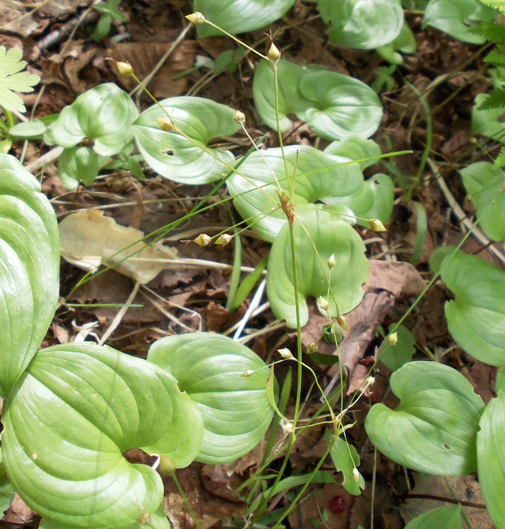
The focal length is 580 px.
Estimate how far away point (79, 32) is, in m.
0.256
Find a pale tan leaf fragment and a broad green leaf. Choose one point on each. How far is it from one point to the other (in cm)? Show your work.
Pale tan leaf fragment: pixel (110, 246), depth ≈ 22.3 cm
Broad green leaf: pixel (306, 187), depth ≈ 21.2 cm
Gap in the image plane ≈ 7.7 cm
Depth gap = 22.3 - 21.2 = 1.1 cm
Total distance = √(gap in the image plane² + depth gap²) = √(7.7² + 1.1²) = 7.8 cm
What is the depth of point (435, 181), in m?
0.266
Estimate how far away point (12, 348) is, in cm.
16.9
